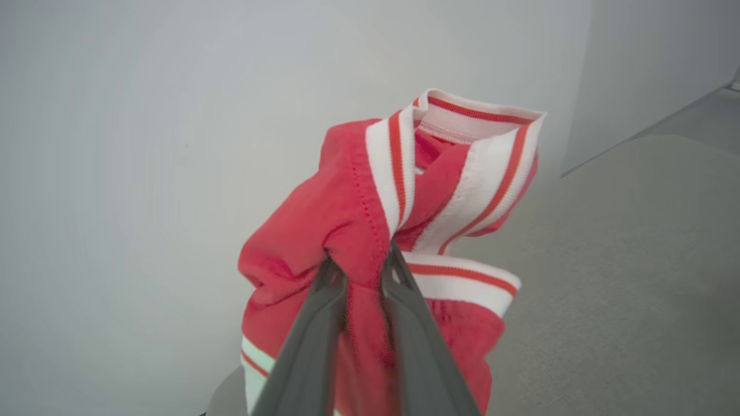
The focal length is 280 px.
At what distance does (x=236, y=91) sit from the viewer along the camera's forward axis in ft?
1.229

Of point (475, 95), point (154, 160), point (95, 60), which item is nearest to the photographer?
point (95, 60)

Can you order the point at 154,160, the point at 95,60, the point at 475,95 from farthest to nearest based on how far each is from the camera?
the point at 475,95 > the point at 154,160 > the point at 95,60

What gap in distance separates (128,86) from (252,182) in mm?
195

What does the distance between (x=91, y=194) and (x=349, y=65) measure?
1.310ft

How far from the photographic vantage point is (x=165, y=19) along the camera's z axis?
315 mm

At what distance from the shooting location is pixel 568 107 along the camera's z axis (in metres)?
0.619

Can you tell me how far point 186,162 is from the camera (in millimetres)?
401

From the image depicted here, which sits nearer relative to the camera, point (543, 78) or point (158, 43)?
point (158, 43)

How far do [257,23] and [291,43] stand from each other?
45 millimetres

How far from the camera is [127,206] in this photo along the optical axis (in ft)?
1.317

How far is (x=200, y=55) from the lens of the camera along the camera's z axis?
342 mm

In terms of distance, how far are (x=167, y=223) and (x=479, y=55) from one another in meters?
0.570

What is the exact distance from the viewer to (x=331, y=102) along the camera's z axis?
42.7 centimetres

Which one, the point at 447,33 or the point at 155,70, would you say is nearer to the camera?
the point at 155,70

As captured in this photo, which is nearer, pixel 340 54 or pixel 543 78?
pixel 340 54

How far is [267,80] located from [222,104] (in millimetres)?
68

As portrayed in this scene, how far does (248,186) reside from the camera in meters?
0.454

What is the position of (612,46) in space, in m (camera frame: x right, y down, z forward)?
(0.512, -0.322, 0.573)

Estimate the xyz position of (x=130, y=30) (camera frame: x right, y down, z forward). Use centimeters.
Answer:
(-27.0, -19.2, 30.8)

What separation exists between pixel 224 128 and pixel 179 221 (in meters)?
0.169

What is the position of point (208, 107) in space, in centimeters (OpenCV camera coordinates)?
(-21.2, -12.2, 37.4)

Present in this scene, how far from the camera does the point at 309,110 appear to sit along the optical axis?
0.422 meters
